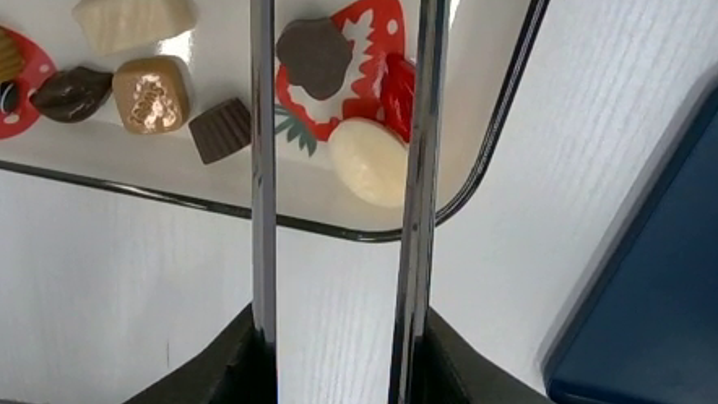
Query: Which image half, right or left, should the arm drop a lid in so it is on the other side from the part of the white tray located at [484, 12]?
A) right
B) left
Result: B) left
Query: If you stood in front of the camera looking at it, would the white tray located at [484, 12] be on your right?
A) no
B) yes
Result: A) no
